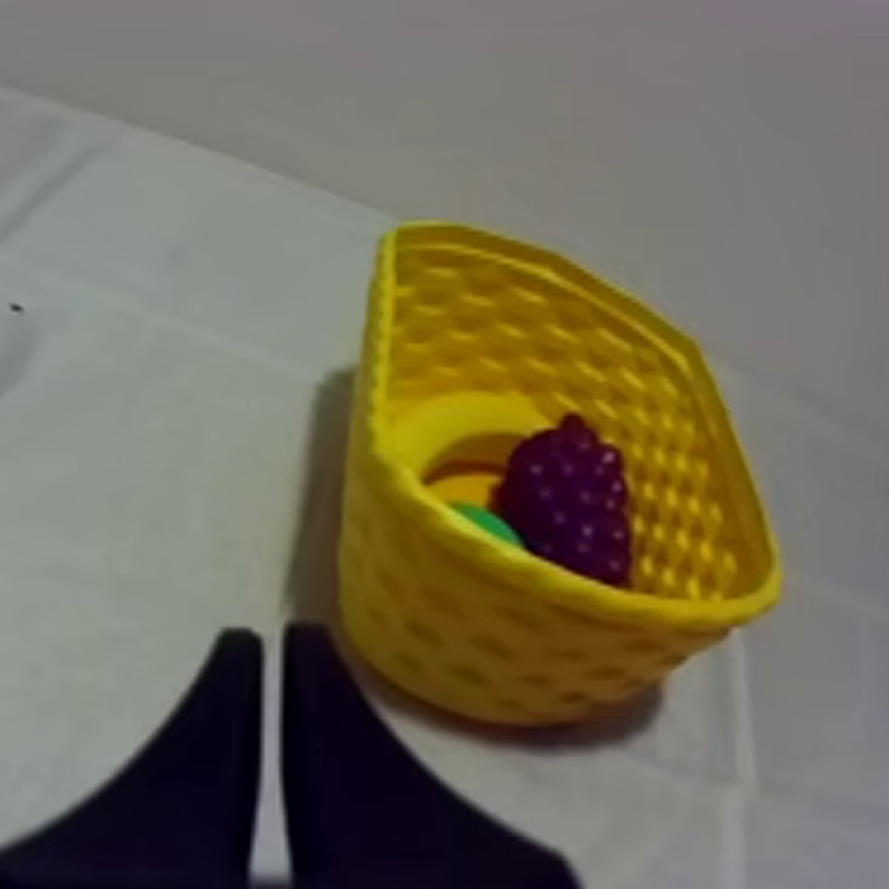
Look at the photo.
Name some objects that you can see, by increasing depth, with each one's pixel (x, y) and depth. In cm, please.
1. yellow basket: [471, 625], 30.5 cm
2. purple grape bunch: [563, 490], 40.6 cm
3. yellow banana: [457, 426], 44.5 cm

